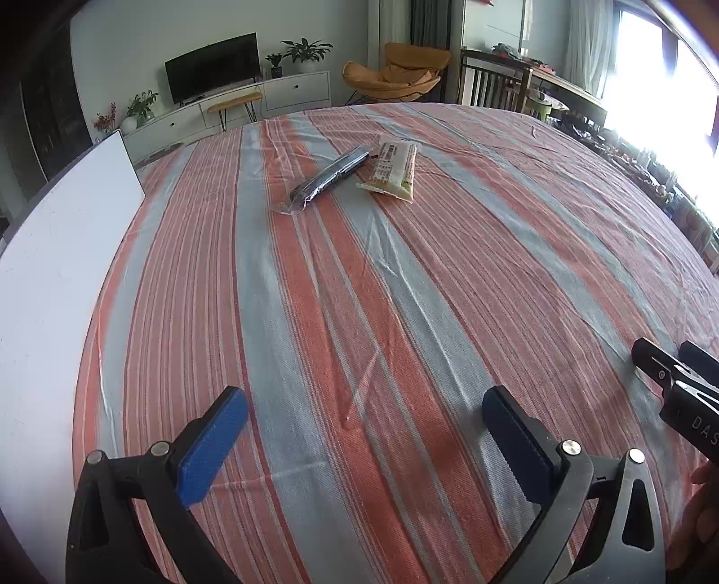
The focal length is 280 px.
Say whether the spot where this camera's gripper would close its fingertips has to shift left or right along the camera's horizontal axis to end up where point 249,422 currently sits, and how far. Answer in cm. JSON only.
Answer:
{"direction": "left", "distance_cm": 4.9}

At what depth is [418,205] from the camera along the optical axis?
0.642 feet

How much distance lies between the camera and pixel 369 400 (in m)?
0.112

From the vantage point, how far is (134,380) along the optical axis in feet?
0.368

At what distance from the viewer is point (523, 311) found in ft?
0.452

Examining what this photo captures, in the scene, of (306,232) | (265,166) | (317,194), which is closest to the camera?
(306,232)

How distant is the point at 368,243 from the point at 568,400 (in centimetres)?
14.7

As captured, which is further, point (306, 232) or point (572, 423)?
point (306, 232)

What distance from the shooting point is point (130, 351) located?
0.123m

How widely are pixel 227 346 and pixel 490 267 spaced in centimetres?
15.8

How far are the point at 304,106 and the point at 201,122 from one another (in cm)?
97.3

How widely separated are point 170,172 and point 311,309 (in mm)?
334

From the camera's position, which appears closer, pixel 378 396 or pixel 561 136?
pixel 378 396

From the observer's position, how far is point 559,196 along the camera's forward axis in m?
0.223

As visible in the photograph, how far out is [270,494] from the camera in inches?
3.43

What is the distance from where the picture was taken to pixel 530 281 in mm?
151

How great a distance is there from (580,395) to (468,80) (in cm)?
249.2

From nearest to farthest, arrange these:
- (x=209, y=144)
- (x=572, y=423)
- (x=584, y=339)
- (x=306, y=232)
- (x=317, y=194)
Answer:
1. (x=572, y=423)
2. (x=584, y=339)
3. (x=306, y=232)
4. (x=317, y=194)
5. (x=209, y=144)

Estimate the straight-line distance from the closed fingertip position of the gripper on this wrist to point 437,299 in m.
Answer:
0.057

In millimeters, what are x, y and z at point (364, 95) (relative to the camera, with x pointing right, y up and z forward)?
(9, 1535, 1569)

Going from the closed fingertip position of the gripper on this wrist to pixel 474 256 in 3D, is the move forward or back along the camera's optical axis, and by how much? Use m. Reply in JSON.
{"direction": "forward", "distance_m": 0.032}

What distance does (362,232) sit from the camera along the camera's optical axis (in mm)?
176

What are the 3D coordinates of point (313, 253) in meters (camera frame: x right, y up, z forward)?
(-0.030, 0.033, 0.165)

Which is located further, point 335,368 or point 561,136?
point 561,136

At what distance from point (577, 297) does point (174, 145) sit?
113.65 inches

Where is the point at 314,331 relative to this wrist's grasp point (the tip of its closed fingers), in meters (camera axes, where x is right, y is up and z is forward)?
(-0.023, 0.023, 0.002)

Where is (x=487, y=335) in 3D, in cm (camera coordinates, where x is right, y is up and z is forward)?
(6.3, -1.4, 12.9)
